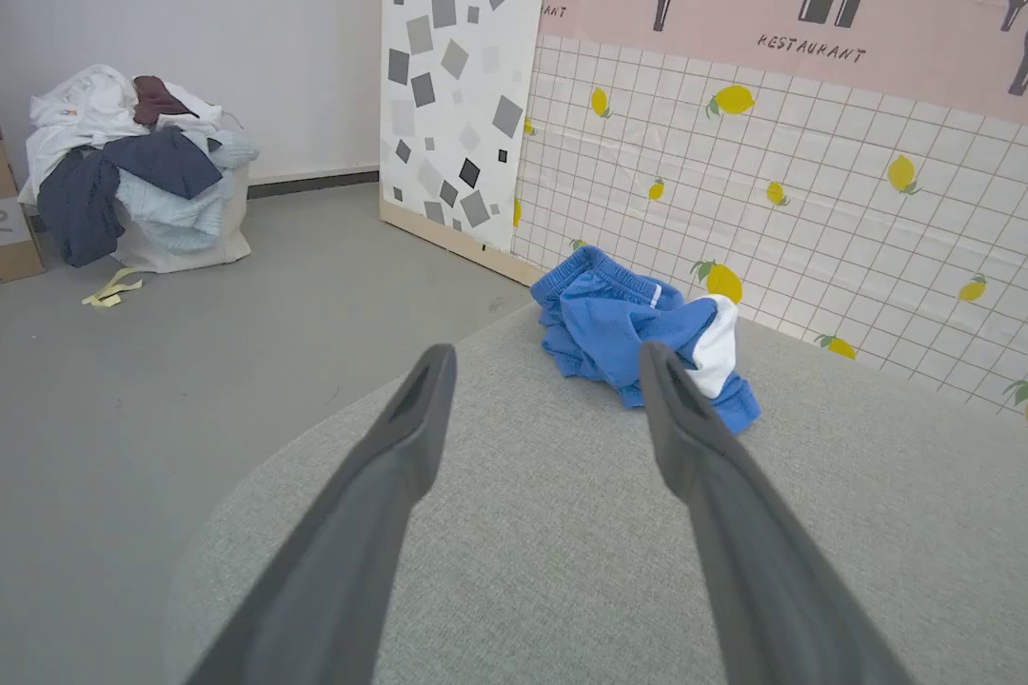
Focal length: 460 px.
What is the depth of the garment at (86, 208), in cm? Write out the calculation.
True size ≈ 21.8 cm
Opposite edges: (62, 160), (109, 253)
Size in the image = √((109 − 62)² + (253 − 160)²) = 104 px
Distance from the camera = focal length × true size ÷ size in the image = 460 × 21.8 ÷ 104 = 96.4 cm
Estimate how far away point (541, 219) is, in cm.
123.2
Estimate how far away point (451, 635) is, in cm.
20.9
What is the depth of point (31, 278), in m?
1.098
